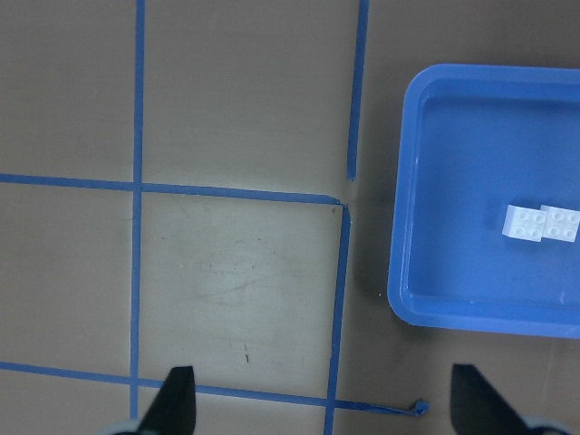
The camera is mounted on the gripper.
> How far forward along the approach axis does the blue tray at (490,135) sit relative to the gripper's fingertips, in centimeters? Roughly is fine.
30cm
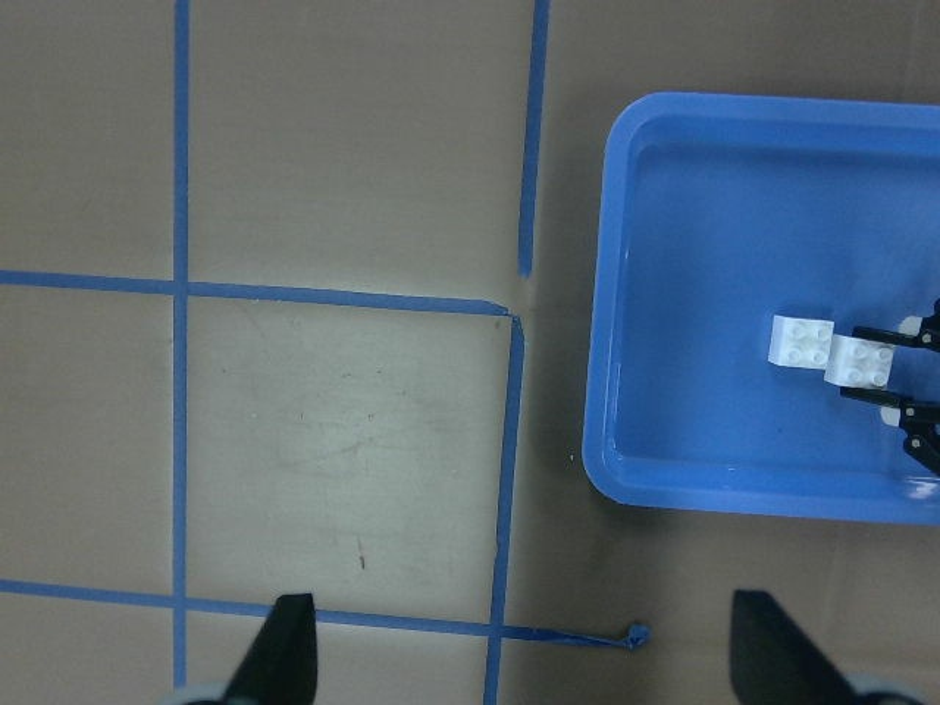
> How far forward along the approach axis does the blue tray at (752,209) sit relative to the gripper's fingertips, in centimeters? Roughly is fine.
31cm
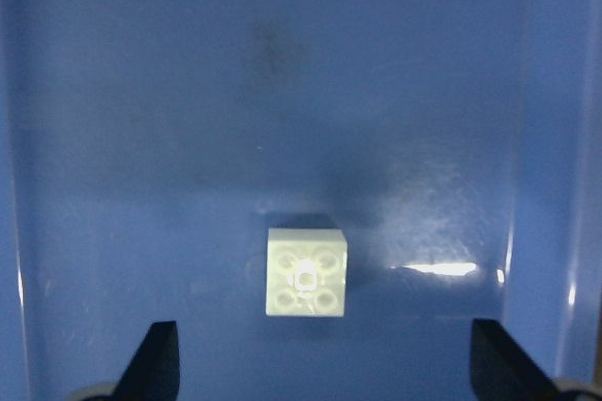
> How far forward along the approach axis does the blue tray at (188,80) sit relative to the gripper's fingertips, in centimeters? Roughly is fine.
6cm
